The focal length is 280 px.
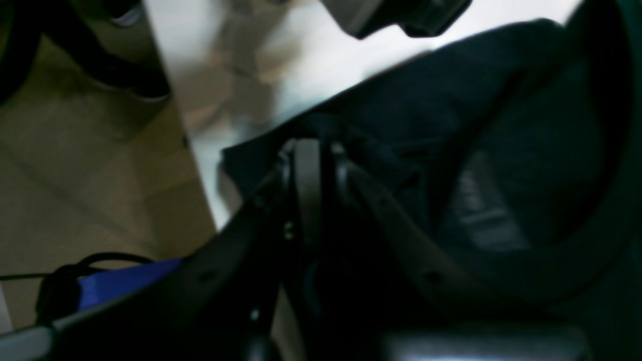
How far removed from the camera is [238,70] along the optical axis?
189 millimetres

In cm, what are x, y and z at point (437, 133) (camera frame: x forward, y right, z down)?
(17.3, 7.3, -3.0)

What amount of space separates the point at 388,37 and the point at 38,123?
4.430 feet

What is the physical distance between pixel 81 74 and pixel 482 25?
1323 millimetres

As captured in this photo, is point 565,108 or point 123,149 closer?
point 565,108

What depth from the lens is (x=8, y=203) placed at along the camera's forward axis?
0.965 m

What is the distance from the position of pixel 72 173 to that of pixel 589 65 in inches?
51.92

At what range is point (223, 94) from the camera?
19.0cm

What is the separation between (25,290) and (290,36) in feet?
4.230

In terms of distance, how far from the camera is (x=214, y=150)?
18.8cm

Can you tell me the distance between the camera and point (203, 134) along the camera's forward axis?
0.623 ft

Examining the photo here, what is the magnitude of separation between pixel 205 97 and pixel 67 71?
1.240 metres

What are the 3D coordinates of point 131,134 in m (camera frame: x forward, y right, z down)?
(0.974, -0.679, -0.167)

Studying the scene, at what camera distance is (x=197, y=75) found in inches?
7.54

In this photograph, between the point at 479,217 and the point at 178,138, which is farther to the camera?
the point at 178,138

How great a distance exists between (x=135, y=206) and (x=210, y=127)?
3.128ft

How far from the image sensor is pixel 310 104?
18.5 centimetres

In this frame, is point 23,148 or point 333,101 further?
point 23,148

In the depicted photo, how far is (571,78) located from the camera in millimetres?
176

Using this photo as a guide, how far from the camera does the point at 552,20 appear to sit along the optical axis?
18.0cm

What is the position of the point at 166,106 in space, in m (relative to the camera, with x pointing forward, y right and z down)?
(0.981, -0.556, -0.266)
